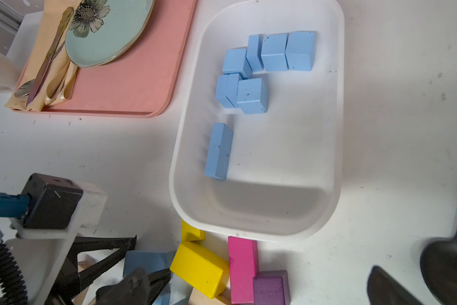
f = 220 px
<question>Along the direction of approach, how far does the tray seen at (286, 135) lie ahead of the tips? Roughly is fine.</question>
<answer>about 18 centimetres</answer>
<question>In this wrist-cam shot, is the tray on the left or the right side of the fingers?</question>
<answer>right</answer>
